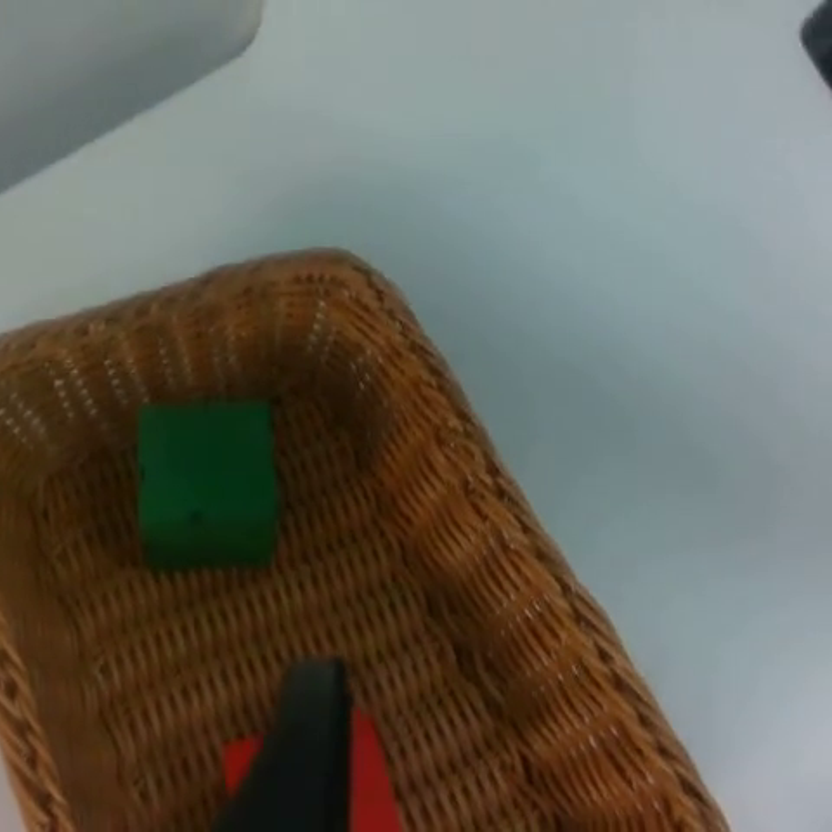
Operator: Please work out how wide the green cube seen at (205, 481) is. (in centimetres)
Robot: 5.0 centimetres
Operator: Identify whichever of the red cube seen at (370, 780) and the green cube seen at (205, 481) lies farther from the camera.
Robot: the green cube
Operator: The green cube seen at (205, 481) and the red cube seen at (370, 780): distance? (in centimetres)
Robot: 11.8 centimetres
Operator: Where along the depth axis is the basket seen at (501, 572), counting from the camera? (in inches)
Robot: 15.1 inches
